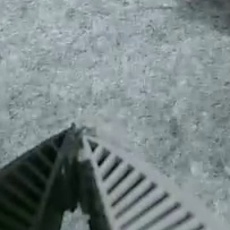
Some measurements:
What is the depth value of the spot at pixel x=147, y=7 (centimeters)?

about 25.7cm

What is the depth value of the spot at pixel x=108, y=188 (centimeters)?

about 10.7cm

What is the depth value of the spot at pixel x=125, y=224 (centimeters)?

about 9.6cm

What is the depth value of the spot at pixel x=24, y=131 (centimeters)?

about 22.0cm

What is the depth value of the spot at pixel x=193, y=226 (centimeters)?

about 9.5cm

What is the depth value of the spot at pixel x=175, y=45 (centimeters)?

about 24.0cm

